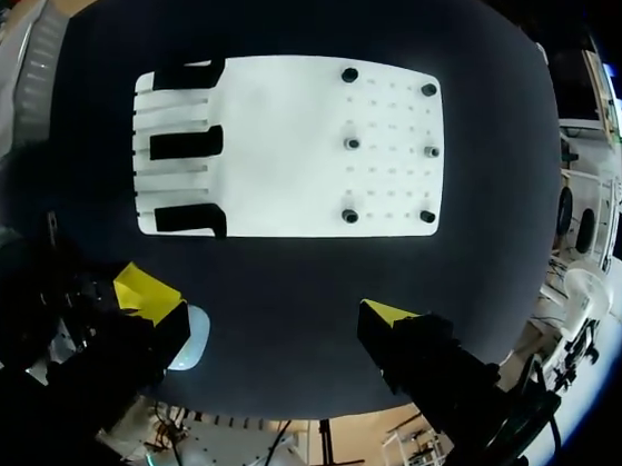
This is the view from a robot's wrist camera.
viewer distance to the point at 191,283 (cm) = 21.4
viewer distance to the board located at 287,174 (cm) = 18.8
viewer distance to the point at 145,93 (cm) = 14.9
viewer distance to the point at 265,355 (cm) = 25.1
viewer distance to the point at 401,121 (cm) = 18.5
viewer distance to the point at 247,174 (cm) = 18.5
